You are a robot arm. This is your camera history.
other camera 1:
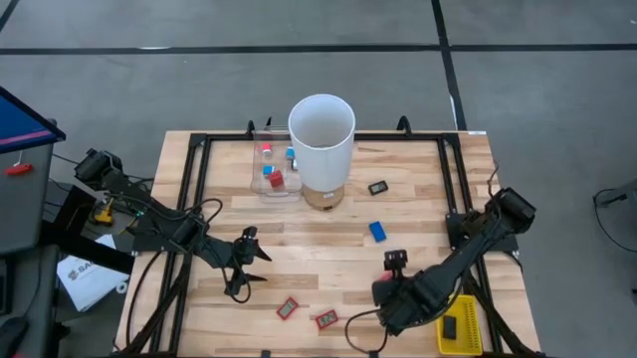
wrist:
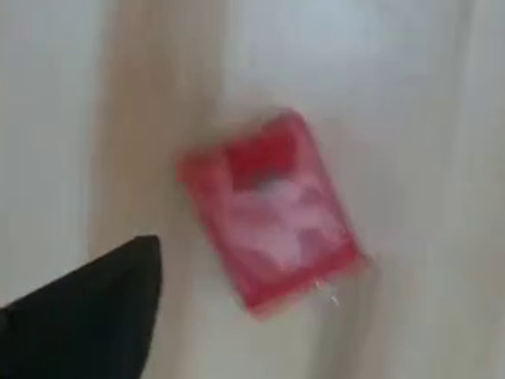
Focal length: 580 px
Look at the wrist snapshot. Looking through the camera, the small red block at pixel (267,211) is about 19.0 cm away.
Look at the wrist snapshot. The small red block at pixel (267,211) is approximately 4.4 cm in width.
